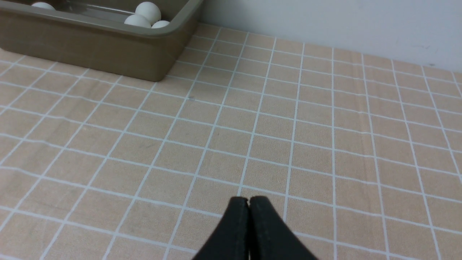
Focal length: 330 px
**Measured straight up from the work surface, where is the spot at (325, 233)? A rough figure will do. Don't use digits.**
zero centimetres

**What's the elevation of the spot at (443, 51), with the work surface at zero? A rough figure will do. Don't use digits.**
three centimetres

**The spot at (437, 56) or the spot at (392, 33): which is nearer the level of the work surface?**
the spot at (437, 56)

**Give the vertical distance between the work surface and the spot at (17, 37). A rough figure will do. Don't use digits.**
four centimetres

